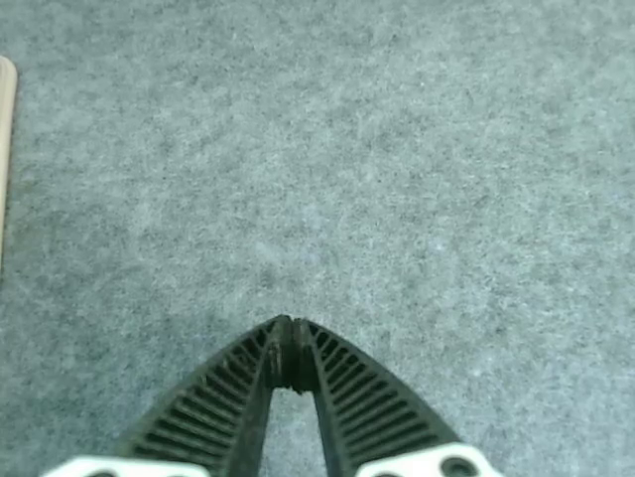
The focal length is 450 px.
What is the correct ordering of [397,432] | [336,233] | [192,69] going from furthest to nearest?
[192,69] → [336,233] → [397,432]

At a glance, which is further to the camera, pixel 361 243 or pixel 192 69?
pixel 192 69

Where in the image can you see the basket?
(4,149)

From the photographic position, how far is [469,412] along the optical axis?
0.518ft

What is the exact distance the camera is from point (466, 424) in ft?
0.51

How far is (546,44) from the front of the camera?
0.722ft

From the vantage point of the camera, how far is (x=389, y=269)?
18.0cm

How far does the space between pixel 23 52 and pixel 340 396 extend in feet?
0.83

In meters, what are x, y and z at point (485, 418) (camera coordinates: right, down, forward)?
(0.056, 0.063, 0.157)

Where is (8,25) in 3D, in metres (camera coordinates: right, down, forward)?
(-0.179, -0.121, 0.250)

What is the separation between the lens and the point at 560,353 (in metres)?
0.16

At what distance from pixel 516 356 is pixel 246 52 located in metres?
0.19

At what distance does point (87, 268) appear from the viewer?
184mm

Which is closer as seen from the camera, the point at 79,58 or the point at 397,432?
the point at 397,432

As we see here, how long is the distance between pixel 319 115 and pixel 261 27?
0.07 meters

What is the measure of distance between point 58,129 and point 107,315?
98 mm

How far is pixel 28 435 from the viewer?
0.16m

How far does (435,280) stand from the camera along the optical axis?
0.18 m
